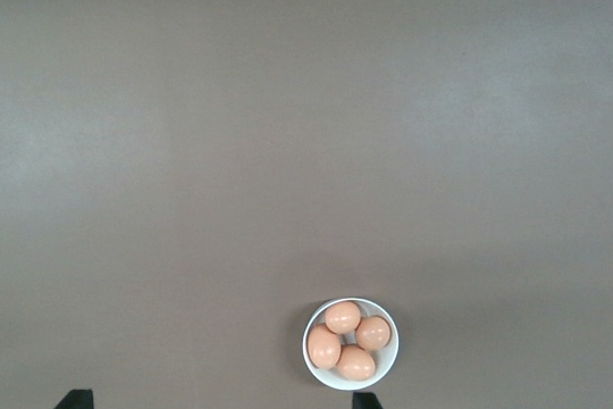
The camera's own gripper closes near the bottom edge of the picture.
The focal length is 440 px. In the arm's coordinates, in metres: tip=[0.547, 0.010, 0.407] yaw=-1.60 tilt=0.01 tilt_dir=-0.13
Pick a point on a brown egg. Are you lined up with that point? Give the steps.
Brown egg: pixel (322, 344)
Where the gripper would land: (244, 255)
Error right in the picture ≈ 0.094 m
Error up in the picture ≈ -0.103 m
Picture right, in the arm's axes = (cos(yaw), sin(yaw)) = (cos(-1.60), sin(-1.60)) = (-0.029, -1.000)
Picture up, in the arm's axes = (-sin(yaw), cos(yaw)) = (1.000, -0.029)
Move = error right × picture right + error up × picture up = 0.094 × (-0.029, -1.000) + (-0.103) × (1.000, -0.029) = (-0.106, -0.091) m
Target = tip + move = (0.547, 0.010) + (-0.106, -0.091) = (0.441, -0.081) m
Distance to move = √((-0.106)² + (-0.091)²) = 0.140 m
Lined up (within 0.02 m)? 0.140 ≥ 0.02, so no
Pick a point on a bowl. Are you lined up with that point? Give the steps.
Bowl: pixel (385, 356)
Where the gripper would land: (244, 255)
Error right in the picture ≈ 0.172 m
Error up in the picture ≈ -0.121 m
Picture right, in the arm's axes = (cos(yaw), sin(yaw)) = (cos(-1.60), sin(-1.60)) = (-0.029, -1.000)
Picture up, in the arm's axes = (-sin(yaw), cos(yaw)) = (1.000, -0.029)
Move = error right × picture right + error up × picture up = 0.172 × (-0.029, -1.000) + (-0.121) × (1.000, -0.029) = (-0.126, -0.168) m
Target = tip + move = (0.547, 0.010) + (-0.126, -0.168) = (0.421, -0.158) m
Distance to move = √((-0.126)² + (-0.168)²) = 0.210 m
Lined up (within 0.02 m)? 0.210 ≥ 0.02, so no
